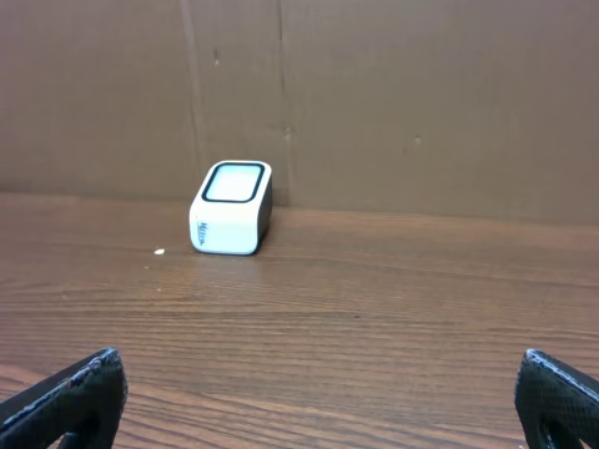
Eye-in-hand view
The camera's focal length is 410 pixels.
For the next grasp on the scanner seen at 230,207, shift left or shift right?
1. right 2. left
2. left

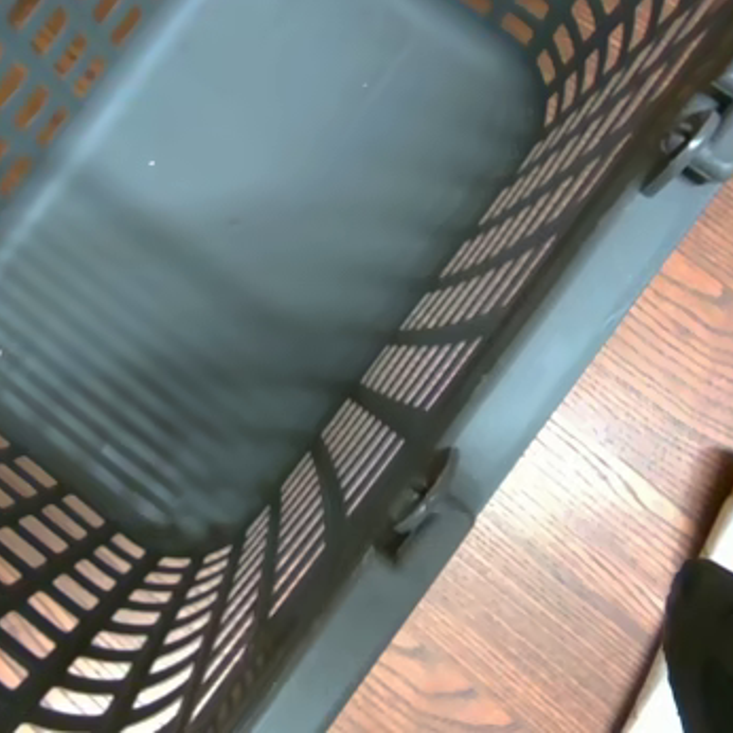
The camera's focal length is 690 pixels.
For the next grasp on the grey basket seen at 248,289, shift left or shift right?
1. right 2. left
2. left

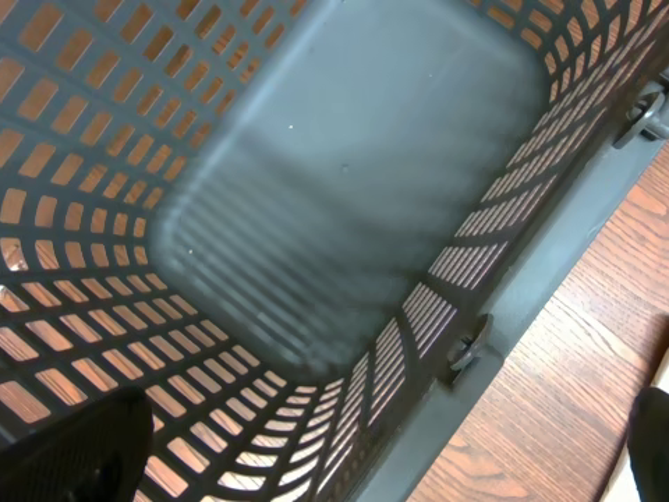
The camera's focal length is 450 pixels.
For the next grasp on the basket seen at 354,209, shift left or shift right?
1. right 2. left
2. left

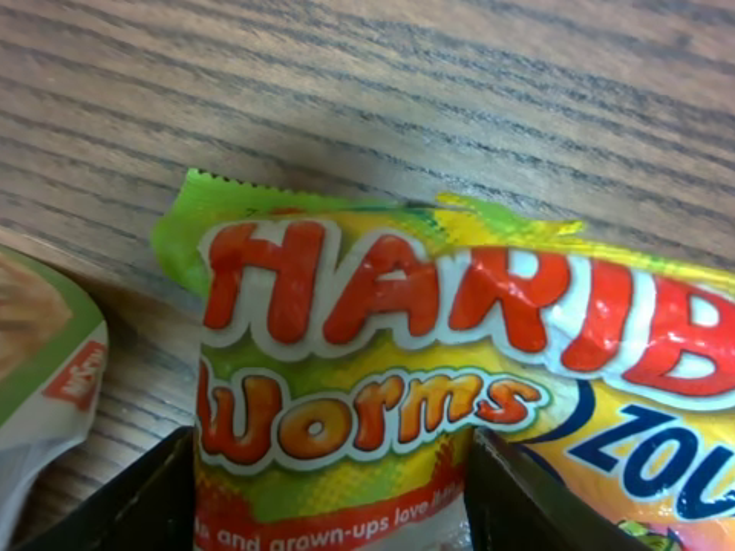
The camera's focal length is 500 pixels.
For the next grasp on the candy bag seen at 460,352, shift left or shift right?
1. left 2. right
2. right

